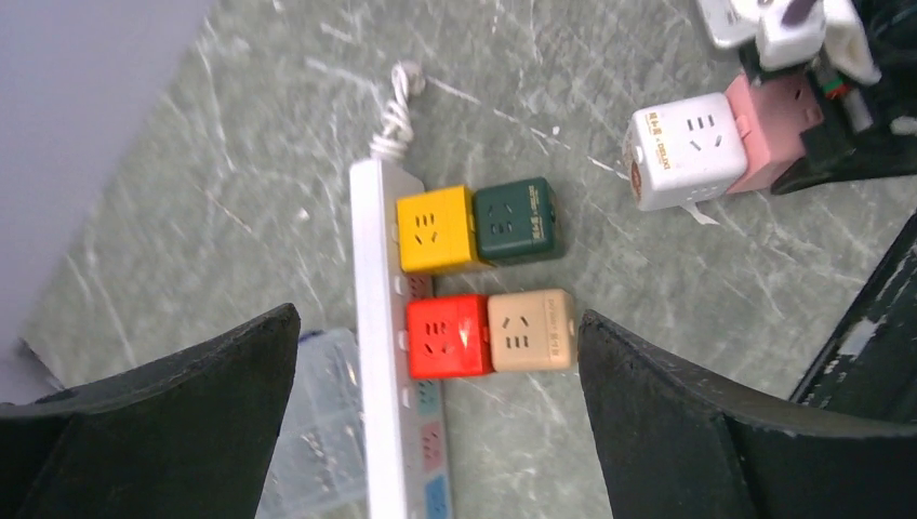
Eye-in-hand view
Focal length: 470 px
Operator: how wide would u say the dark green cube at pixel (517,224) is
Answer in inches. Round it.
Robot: 2
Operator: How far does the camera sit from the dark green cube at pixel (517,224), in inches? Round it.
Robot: 14
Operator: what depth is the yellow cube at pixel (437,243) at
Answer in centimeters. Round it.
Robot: 36
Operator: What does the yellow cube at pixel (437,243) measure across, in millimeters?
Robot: 61
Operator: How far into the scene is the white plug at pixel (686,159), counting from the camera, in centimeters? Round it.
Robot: 29
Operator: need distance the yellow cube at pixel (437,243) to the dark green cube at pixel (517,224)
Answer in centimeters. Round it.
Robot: 6
